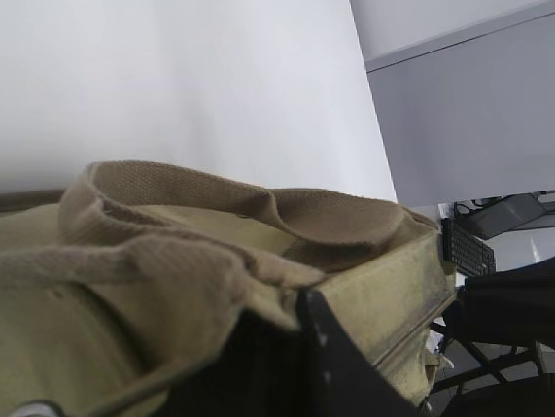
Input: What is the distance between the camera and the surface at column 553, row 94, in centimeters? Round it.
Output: 116 cm
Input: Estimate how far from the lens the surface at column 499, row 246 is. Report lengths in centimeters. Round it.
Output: 225 cm
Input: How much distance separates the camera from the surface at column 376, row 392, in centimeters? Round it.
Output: 8 cm
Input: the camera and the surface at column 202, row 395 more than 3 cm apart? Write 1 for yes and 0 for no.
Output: 1
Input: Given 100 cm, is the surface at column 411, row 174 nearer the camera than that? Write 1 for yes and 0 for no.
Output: 0
